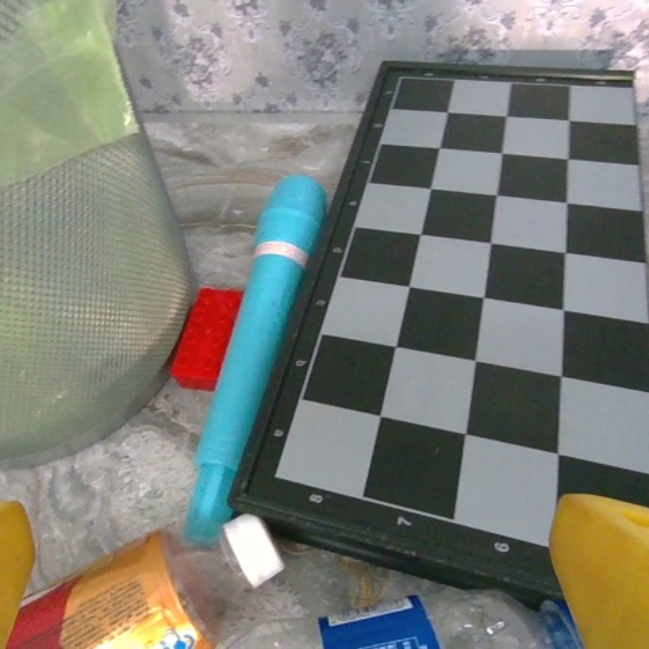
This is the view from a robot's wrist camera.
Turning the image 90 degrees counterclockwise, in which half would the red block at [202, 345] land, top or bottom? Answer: Bottom
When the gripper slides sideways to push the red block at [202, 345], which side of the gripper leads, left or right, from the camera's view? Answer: Left
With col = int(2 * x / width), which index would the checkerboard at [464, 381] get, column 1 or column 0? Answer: Column 1
